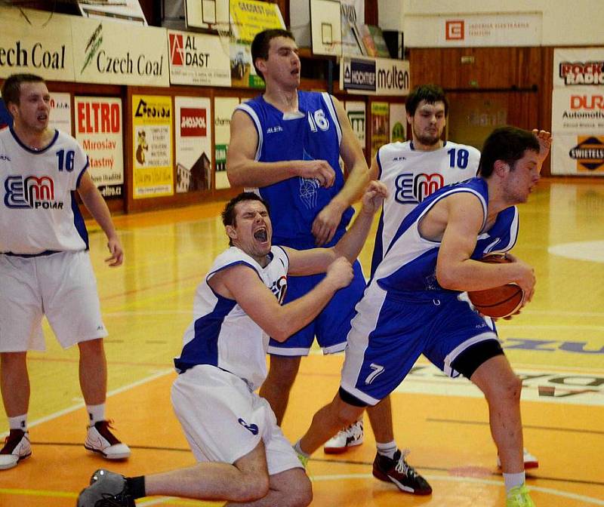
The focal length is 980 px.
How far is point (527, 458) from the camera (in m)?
4.762
